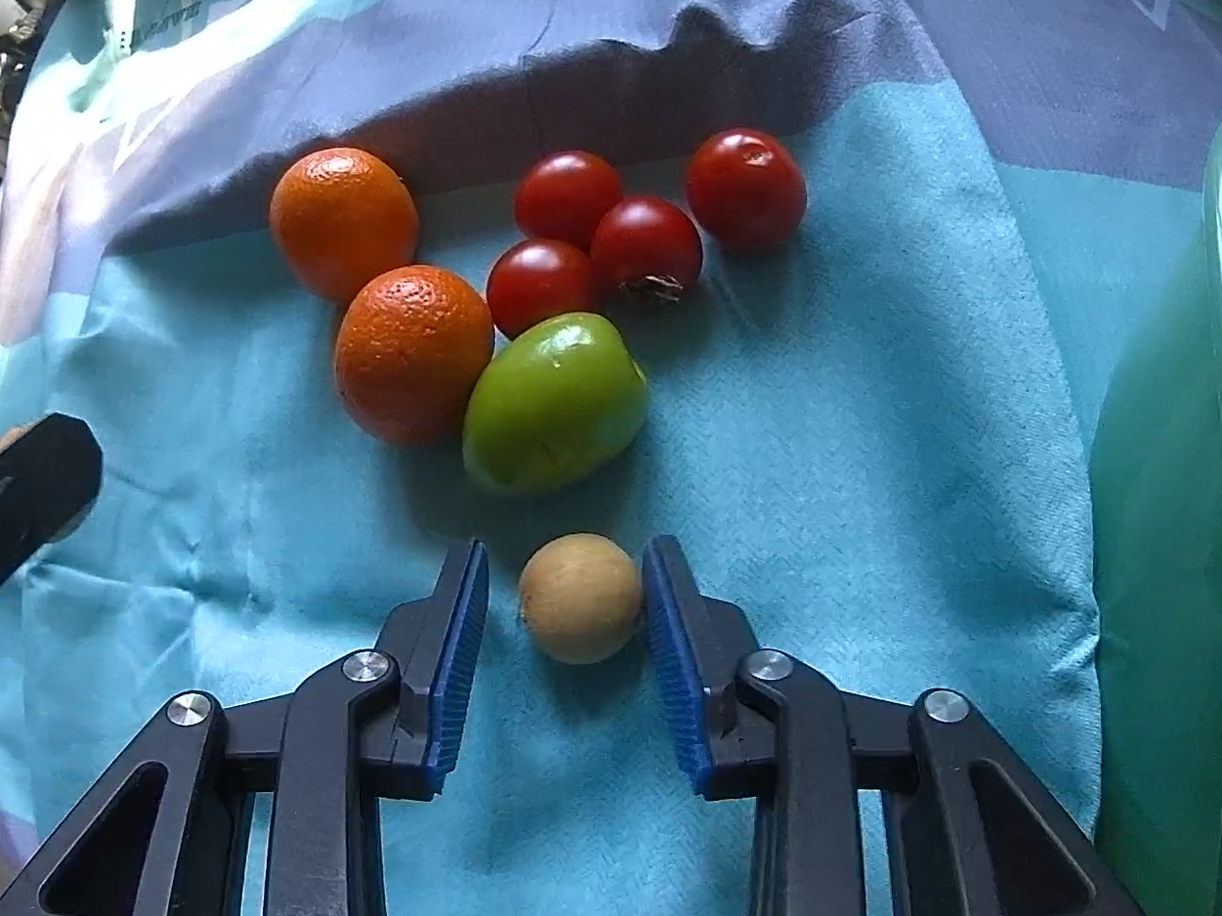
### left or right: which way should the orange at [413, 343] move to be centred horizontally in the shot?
Right.

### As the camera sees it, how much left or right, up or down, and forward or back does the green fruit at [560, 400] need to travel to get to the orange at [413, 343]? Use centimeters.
Left 3.1 cm, up 1.2 cm, forward 0.7 cm.

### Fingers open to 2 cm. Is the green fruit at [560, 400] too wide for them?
Yes.

